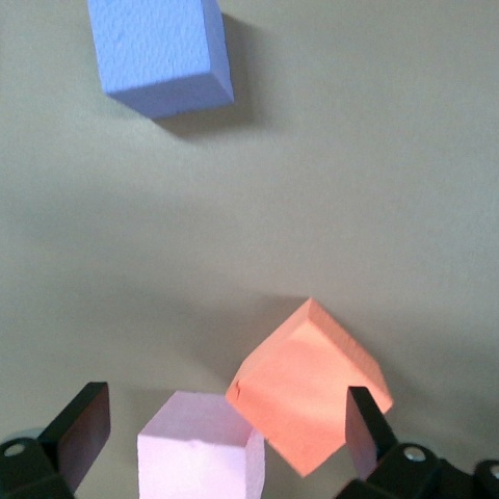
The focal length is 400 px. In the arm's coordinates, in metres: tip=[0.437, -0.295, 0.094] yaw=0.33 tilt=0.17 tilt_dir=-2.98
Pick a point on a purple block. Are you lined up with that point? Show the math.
Purple block: pixel (201, 451)
Where the gripper would land: (248, 369)
Error right in the image ≈ -0.027 m
Error up in the image ≈ -0.047 m
Image right, in the arm's axes = (cos(yaw), sin(yaw)) = (cos(0.33), sin(0.33)) = (0.946, 0.324)
Image up, in the arm's axes = (-sin(yaw), cos(yaw)) = (-0.324, 0.946)
Move = error right × image right + error up × image up = -0.027 × (0.946, 0.324) + (-0.047) × (-0.324, 0.946) = (-0.010, -0.053) m
Target = tip + move = (0.437, -0.295) + (-0.010, -0.053) = (0.427, -0.348) m
Distance to move = √((-0.010)² + (-0.053)²) = 0.054 m
Lined up (within 0.02 m)? 0.054 ≥ 0.02, so no
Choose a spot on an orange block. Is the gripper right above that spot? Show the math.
Orange block: pixel (288, 389)
Where the gripper would land: (248, 369)
Error right in the image ≈ 0.021 m
Error up in the image ≈ -0.009 m
Image right, in the arm's axes = (cos(yaw), sin(yaw)) = (cos(0.33), sin(0.33)) = (0.946, 0.324)
Image up, in the arm's axes = (-sin(yaw), cos(yaw)) = (-0.324, 0.946)
Move = error right × image right + error up × image up = 0.021 × (0.946, 0.324) + (-0.009) × (-0.324, 0.946) = (0.023, -0.002) m
Target = tip + move = (0.437, -0.295) + (0.023, -0.002) = (0.460, -0.297) m
Distance to move = √(0.023² + (-0.002)²) = 0.023 m
Lined up (within 0.02 m)? 0.023 ≥ 0.02, so no
